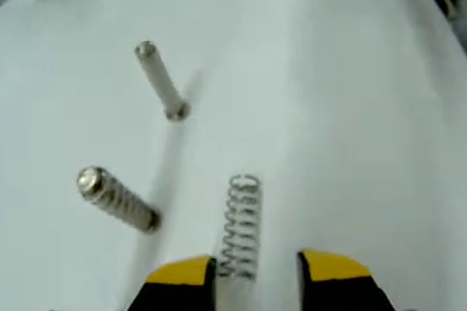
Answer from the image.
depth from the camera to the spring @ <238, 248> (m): 0.13
